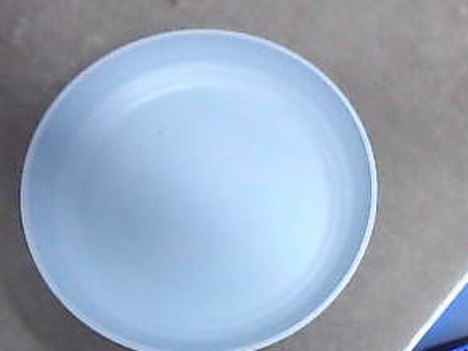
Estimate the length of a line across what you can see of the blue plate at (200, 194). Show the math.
Physical span ≈ 19.8 cm
Opposite edges: (21, 194), (375, 194)
Apparent span = 375 − 21 = 354 px
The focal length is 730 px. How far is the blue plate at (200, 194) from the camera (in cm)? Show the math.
Distance = focal length × physical span ÷ apparent span = 730 × 19.8 ÷ 354 = 40.8 cm
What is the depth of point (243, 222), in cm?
42.5
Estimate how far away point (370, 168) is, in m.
0.423
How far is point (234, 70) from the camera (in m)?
0.447
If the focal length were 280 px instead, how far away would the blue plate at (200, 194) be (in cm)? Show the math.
Distance = focal length × physical span ÷ apparent span = 280 × 19.8 ÷ 354 = 15.7 cm
